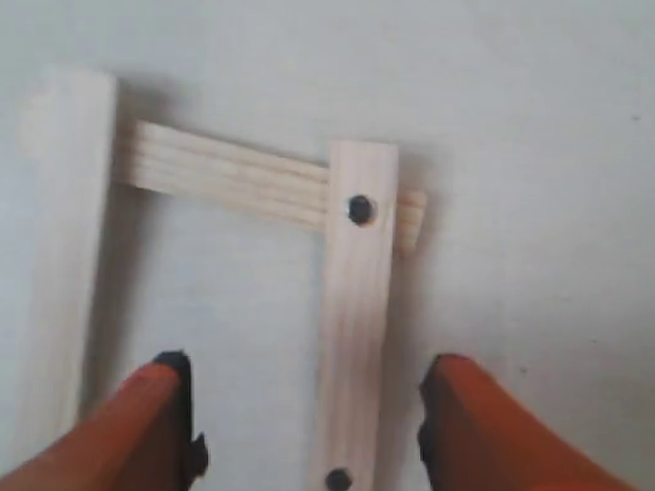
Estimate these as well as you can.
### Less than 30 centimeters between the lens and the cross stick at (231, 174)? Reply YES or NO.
YES

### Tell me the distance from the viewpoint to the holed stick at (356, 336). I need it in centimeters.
Its depth is about 16.9 centimeters.

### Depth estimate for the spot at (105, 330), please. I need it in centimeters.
Around 17.7 centimeters.

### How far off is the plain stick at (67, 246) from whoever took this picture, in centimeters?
I'd estimate 16.6 centimeters.

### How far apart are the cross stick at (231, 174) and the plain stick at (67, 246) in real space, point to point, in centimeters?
~4.8 centimeters

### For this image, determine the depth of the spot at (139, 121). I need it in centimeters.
It's 16.8 centimeters away.

